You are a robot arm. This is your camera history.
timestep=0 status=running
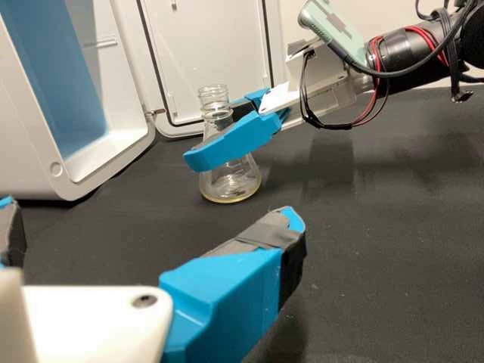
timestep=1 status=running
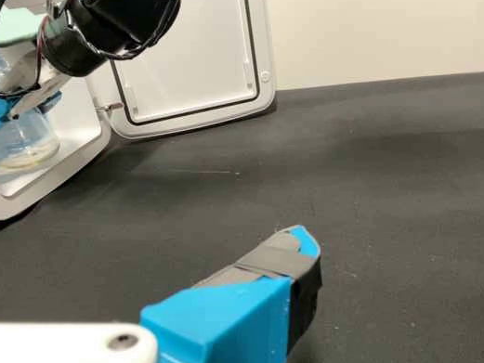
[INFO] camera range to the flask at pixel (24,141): 23.7 inches
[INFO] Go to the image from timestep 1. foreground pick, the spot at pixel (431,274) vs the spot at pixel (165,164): The spot at pixel (431,274)
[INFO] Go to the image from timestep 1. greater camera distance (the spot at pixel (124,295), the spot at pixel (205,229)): The spot at pixel (205,229)
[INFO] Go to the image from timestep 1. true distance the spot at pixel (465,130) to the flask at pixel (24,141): 23.1 inches
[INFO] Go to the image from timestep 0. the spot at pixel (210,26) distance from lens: 23.6 inches
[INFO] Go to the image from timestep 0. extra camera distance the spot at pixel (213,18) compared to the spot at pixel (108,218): 6.8 inches
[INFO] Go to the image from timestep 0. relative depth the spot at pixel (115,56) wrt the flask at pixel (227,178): 8.5 inches
